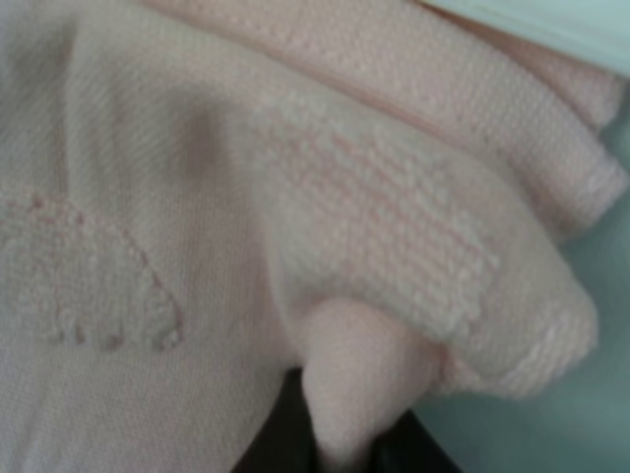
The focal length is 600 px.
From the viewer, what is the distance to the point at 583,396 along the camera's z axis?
0.111 meters

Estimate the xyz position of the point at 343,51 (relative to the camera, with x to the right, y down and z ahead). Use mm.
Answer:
(4, -29, 94)

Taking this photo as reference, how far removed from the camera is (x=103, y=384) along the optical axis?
0.115 meters

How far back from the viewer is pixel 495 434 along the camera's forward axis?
0.377 ft

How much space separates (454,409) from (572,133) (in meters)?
0.055

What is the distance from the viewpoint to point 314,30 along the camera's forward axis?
0.094m

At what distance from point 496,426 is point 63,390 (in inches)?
3.26

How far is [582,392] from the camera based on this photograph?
0.362 feet

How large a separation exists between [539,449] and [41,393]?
0.096 meters

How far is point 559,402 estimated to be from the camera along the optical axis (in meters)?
0.112

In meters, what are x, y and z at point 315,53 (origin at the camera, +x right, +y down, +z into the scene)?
(0.000, -0.029, 0.094)

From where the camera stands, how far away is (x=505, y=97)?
0.304 ft

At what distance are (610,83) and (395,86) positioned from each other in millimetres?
34

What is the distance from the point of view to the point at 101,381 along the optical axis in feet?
0.377

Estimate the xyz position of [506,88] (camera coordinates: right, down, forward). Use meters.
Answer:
(0.029, -0.023, 0.093)

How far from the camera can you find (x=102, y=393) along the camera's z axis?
0.115 metres

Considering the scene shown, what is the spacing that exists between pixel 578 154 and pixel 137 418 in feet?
0.297
